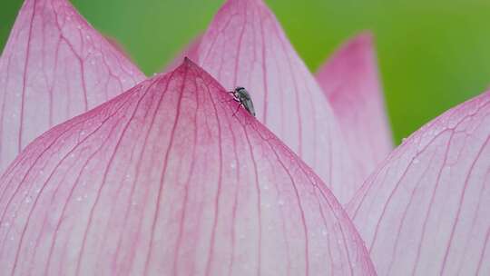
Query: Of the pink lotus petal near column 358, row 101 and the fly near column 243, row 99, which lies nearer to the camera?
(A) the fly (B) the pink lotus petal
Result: A
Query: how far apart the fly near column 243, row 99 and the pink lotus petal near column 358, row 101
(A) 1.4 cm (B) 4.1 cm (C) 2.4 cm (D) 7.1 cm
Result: D
